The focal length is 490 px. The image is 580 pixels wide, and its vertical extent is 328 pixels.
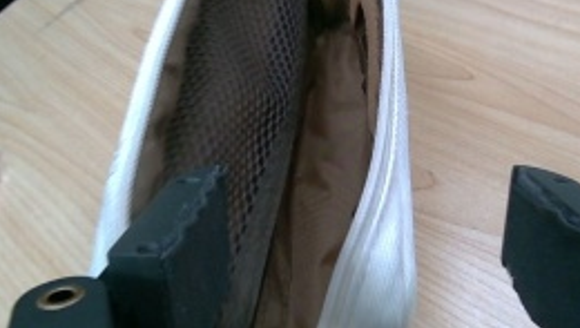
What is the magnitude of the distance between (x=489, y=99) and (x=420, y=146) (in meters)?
0.042

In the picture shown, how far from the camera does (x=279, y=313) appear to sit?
161mm

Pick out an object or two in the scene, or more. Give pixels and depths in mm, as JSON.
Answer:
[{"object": "pouch", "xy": [302, 157], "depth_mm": 211}]

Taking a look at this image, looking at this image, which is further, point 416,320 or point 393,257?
point 416,320

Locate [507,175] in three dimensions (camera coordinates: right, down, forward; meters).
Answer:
(0.097, 0.005, 0.209)

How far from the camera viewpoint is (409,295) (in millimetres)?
105

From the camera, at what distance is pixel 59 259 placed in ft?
0.878

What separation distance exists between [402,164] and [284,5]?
0.134m

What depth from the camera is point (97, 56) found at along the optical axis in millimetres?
362

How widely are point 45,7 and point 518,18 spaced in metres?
0.377

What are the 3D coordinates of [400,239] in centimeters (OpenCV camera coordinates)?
(2.5, 1.7, 10.6)

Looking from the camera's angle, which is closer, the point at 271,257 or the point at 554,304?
the point at 554,304

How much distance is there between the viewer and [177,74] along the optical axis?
0.148 meters

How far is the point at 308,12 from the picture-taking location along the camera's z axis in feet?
0.805

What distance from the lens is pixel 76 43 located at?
381 mm

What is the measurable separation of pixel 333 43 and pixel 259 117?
0.339 feet

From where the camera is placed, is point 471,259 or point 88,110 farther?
point 88,110

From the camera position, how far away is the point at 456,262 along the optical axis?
19.6cm
